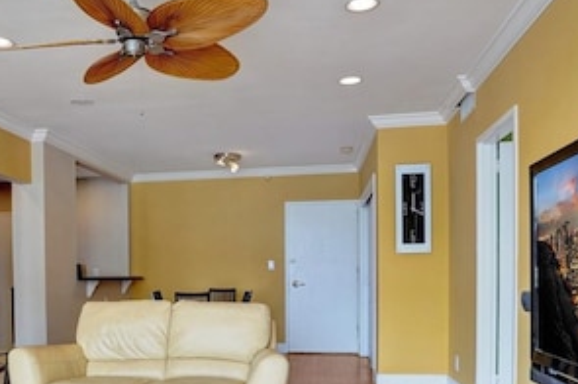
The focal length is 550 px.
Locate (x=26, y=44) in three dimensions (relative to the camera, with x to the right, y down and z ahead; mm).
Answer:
(-1625, -908, 3317)

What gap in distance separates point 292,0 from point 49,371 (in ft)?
8.14

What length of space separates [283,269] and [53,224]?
331 centimetres

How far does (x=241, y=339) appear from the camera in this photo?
3.52 metres

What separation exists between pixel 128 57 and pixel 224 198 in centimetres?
524

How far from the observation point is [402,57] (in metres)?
3.94

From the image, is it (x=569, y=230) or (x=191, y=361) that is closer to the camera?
(x=569, y=230)

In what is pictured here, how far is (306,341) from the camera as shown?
24.1ft

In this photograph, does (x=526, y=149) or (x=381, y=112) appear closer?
(x=526, y=149)

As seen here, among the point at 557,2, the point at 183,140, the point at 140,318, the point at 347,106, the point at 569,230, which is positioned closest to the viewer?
the point at 569,230

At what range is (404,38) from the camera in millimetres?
3635

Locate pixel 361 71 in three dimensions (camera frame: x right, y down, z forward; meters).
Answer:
(0.46, -0.82, 4.15)

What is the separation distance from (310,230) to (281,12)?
459 cm

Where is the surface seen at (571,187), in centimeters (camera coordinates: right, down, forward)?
(92, 0, 205)

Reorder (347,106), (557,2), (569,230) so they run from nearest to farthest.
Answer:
(569,230) → (557,2) → (347,106)

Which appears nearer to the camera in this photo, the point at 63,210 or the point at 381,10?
the point at 381,10

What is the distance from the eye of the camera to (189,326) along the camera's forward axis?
3581 millimetres

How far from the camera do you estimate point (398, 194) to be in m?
5.28

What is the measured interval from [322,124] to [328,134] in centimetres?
40

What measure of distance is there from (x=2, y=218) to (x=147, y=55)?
187 inches

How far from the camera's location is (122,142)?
19.3ft

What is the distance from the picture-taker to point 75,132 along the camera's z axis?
5.38 m

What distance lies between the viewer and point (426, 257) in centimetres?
525
